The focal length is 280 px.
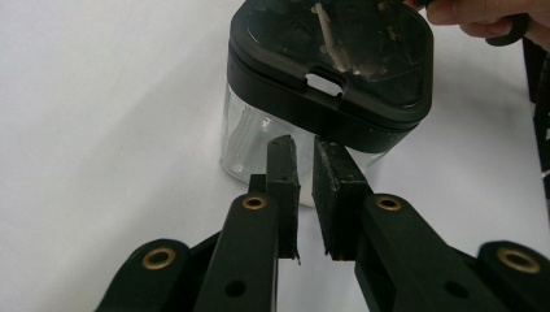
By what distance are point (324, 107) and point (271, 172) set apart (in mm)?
25

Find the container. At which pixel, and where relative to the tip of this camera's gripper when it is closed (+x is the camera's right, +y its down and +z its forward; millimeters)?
[337, 59], offset (11, -34, -18)

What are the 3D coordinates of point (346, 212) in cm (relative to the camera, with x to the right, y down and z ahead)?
(2.0, 1.6, 7.8)

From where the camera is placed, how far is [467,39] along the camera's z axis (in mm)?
282

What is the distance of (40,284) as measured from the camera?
4.65 inches

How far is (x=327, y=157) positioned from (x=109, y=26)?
7.66 inches

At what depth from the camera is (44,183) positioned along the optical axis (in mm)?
138

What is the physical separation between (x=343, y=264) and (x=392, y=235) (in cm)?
9.9

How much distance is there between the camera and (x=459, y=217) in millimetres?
182

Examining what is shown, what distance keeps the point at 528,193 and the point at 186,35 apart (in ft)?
0.91

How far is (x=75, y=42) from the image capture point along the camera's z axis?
0.18m

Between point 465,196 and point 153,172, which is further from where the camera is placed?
point 465,196

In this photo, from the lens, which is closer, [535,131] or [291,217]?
[291,217]

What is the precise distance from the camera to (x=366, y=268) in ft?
0.24

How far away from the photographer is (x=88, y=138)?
0.15 metres

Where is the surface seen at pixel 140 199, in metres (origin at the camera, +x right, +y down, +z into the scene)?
(-0.069, 0.022, 0.144)

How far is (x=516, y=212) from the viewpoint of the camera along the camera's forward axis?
194 mm

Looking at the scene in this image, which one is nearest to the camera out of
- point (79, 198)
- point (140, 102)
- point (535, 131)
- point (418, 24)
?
point (418, 24)
